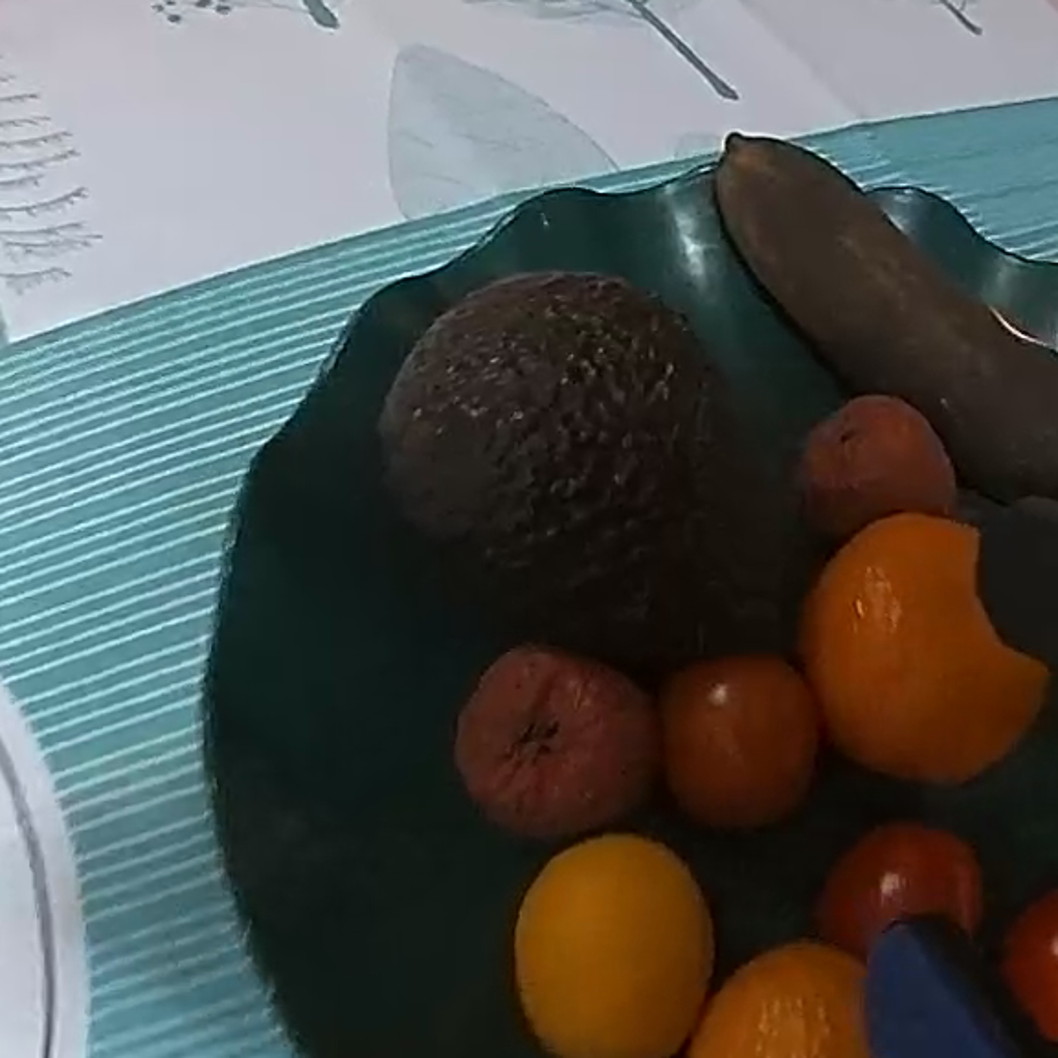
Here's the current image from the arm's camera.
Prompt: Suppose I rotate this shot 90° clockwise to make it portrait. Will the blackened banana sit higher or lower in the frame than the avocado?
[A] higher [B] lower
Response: [B]

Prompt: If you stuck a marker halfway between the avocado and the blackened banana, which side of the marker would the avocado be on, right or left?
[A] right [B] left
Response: [B]

